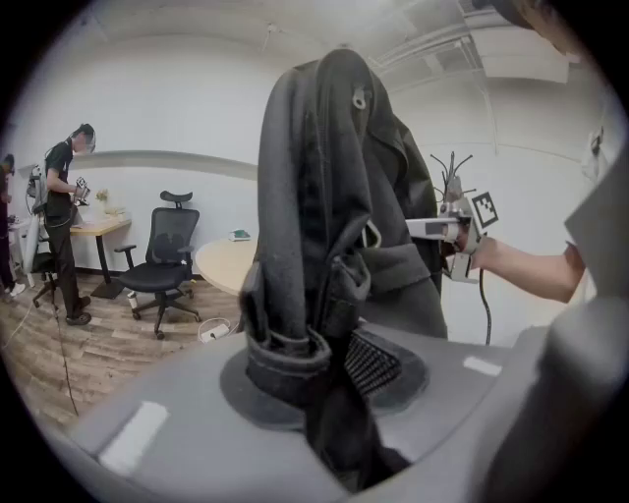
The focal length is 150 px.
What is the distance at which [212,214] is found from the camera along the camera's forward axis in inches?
57.52

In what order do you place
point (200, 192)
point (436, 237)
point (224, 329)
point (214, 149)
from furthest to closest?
point (200, 192), point (214, 149), point (224, 329), point (436, 237)

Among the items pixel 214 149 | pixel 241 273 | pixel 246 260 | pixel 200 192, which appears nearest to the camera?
pixel 241 273

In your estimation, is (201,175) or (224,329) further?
(201,175)

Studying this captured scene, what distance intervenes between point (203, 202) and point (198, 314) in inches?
45.96

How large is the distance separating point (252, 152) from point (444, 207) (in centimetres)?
176.3

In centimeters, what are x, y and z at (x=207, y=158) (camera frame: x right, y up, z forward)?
(-118.7, 100.7, 124.7)

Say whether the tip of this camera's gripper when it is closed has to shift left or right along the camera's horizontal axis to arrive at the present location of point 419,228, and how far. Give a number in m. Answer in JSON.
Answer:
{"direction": "right", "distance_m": 0.141}

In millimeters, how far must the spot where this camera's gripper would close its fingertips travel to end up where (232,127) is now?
1916

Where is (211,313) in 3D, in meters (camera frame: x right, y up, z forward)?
(-0.963, -0.584, 1.134)

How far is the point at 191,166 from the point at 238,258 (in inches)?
54.98

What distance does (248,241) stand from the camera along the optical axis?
1.099 meters

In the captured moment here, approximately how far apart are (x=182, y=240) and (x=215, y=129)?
3.821 feet

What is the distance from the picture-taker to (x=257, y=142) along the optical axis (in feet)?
4.409

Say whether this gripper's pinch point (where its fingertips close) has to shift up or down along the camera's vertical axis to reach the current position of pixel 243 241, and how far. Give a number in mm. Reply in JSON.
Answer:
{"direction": "up", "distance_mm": 126}

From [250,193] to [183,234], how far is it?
867 mm

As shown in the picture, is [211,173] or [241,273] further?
[211,173]

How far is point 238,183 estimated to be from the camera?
1.511 m

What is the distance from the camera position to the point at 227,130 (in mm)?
1140

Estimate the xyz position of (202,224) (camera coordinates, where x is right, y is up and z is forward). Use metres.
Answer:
(-1.292, 0.298, 1.430)

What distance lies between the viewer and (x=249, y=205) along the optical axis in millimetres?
1655

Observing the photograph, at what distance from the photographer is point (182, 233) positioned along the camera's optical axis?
111.1 cm

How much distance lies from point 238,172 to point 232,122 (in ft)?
1.838

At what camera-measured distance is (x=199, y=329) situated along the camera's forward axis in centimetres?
93.0

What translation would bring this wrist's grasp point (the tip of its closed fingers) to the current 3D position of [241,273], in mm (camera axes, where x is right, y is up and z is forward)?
(-339, -48, 495)

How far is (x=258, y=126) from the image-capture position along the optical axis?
128.1cm
